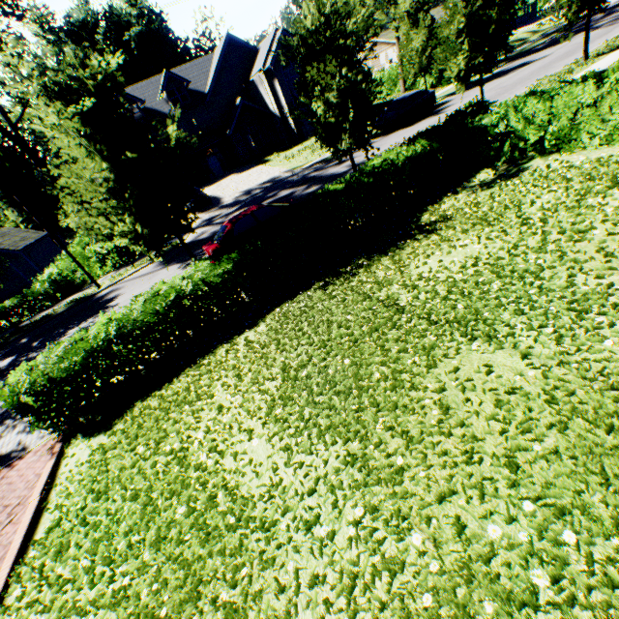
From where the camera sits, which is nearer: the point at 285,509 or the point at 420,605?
the point at 420,605

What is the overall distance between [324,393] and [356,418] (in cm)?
75

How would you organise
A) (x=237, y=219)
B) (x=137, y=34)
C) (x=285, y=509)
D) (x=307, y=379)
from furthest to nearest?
(x=137, y=34), (x=237, y=219), (x=307, y=379), (x=285, y=509)

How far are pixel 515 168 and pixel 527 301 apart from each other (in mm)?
6751

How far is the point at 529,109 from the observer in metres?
8.28

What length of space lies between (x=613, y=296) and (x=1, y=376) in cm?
1921

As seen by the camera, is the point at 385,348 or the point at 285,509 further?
the point at 385,348

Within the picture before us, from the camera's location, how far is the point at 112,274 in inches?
800

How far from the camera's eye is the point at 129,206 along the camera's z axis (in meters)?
7.96

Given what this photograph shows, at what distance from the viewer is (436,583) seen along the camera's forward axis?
7.20ft

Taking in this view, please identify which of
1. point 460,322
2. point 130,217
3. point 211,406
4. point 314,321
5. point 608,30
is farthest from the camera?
point 608,30

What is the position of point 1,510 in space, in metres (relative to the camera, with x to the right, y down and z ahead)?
(-6.04, 3.93, 6.07)

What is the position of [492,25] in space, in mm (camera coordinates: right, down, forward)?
(6819, -10562, 11516)

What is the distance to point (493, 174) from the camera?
29.9 feet

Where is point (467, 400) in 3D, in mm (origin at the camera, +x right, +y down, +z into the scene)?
(1715, 991, 3357)

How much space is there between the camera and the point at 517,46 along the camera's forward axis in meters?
32.3

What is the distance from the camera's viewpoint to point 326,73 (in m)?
10.0

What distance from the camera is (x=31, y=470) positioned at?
6887mm

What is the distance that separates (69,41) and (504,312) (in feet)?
271

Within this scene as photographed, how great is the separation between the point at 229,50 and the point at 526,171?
3641 cm

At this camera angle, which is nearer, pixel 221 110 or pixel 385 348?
pixel 385 348

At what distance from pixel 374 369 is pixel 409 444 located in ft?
4.29

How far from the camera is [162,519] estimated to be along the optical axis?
4.05m
